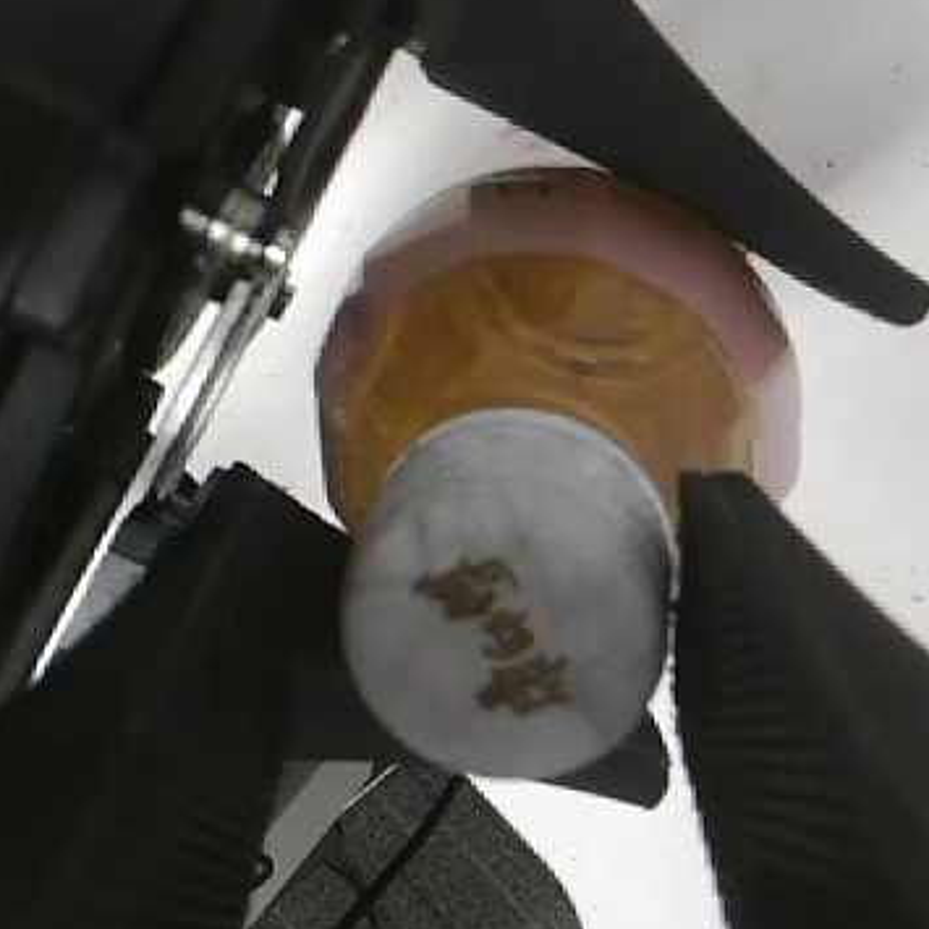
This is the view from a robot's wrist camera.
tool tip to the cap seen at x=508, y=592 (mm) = 11
